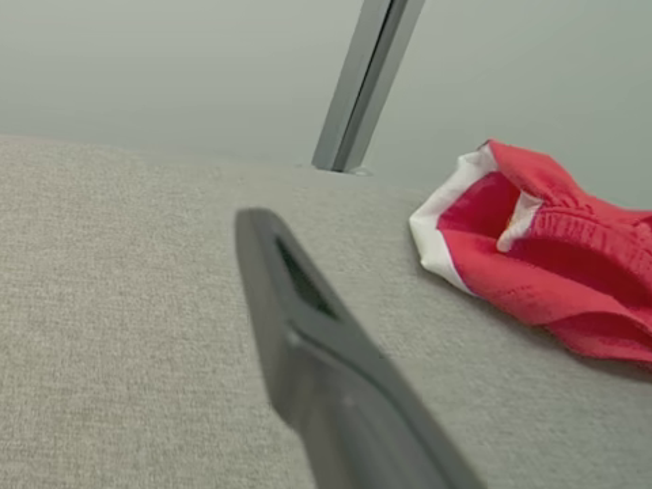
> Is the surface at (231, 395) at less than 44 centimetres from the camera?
Yes.
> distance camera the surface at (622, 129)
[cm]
92.3 centimetres.
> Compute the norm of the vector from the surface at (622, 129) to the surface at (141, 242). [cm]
74.4 centimetres.
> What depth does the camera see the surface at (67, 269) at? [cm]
30.0 centimetres.
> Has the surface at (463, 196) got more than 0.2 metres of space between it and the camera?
Yes.
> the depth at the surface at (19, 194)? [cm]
34.5 centimetres.
